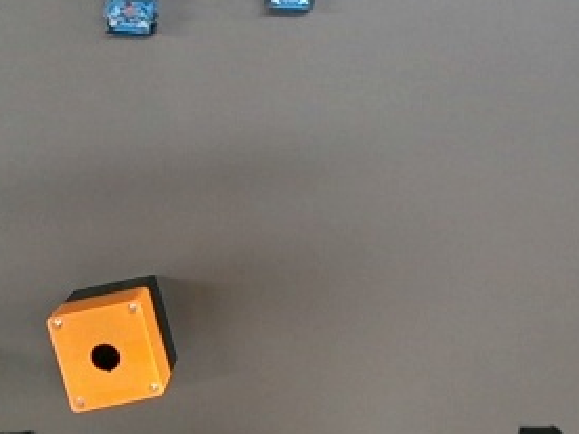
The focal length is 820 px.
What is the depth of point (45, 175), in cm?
65.2
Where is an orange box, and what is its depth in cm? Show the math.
Pixel: (112, 342)
Edges: (100, 288), (124, 403)
Apparent size = √((124 - 100)² + (403 - 288)²) = 117 px
Physical size ≈ 9.0 cm
Distance from the camera = focal length × physical size / apparent size = 820 × 9.0 / 117 = 63.1 cm
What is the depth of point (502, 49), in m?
0.638
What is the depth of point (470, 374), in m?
0.683
